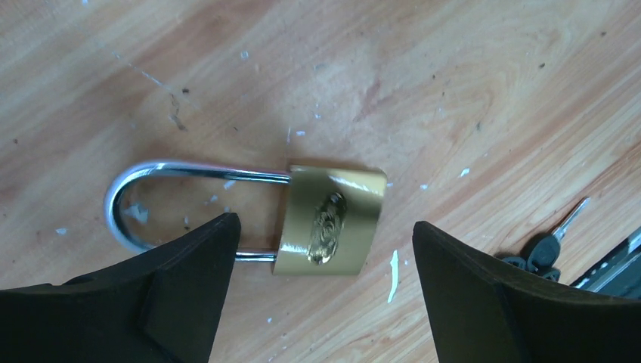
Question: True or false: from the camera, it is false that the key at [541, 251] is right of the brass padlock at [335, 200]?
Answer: false

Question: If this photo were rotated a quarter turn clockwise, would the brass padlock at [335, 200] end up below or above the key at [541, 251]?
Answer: above

